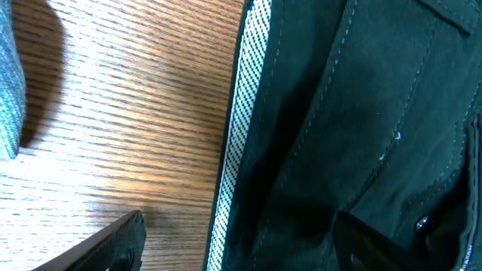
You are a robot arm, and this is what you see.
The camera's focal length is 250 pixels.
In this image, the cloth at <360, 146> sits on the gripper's right.
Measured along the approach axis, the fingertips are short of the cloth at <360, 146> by 35mm.
